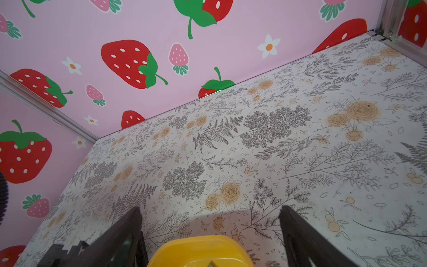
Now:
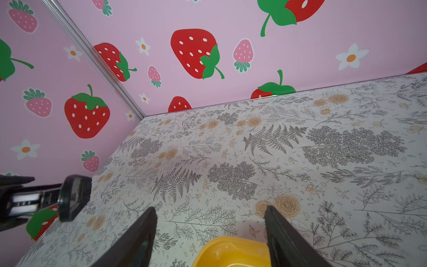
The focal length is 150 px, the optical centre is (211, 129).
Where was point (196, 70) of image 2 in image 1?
[138, 81]
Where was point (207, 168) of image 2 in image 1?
[162, 177]
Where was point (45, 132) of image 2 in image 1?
out of view
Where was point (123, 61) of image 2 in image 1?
[53, 85]
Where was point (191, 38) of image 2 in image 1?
[122, 50]
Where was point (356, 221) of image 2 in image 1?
[280, 189]
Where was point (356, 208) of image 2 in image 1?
[280, 177]
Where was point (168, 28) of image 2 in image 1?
[94, 43]
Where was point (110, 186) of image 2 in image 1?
[64, 226]
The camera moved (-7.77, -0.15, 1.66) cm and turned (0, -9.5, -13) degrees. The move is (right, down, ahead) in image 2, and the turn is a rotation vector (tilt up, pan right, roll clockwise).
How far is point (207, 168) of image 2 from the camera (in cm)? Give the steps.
In image 1: (162, 177)
Lens distortion: small
With the camera's turn undone = (162, 177) rotated by (0, 9.5, 13) degrees = (179, 166)
Disparity in x = 179 - 207 = -28 px
Pixels from centre = 179 - 211 = -32 px
Depth = (focal length * move right - pixels from centre * move ahead) / disparity = (150 * (-7.77) - (-32) * 1.66) / (-28) = (-1165.5 - (-53.12)) / (-28) = -1112.38 / (-28) = 39.7 cm
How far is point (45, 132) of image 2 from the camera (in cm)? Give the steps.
In image 1: out of view, so can't triangulate
Estimated depth ≈ 55.7 cm
